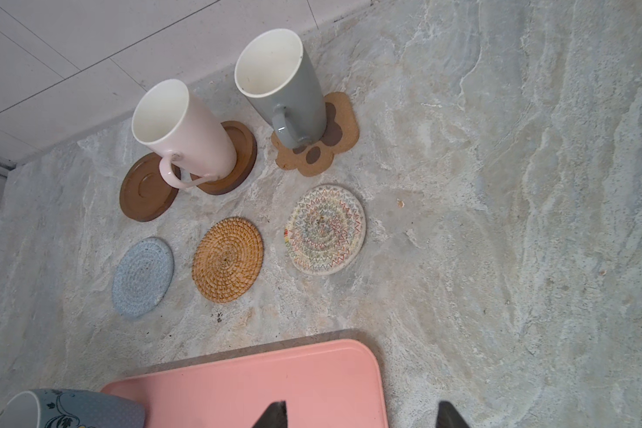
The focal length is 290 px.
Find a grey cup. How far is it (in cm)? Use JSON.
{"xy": [286, 83], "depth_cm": 29.1}
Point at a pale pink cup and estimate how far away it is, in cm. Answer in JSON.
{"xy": [179, 124], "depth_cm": 31.9}
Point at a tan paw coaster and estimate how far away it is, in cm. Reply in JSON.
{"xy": [309, 159], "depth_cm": 38.8}
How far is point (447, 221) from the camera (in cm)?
32.1
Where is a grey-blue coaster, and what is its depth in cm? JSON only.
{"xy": [144, 271], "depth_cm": 42.1}
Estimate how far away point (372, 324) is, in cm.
31.5
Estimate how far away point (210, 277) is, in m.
0.387
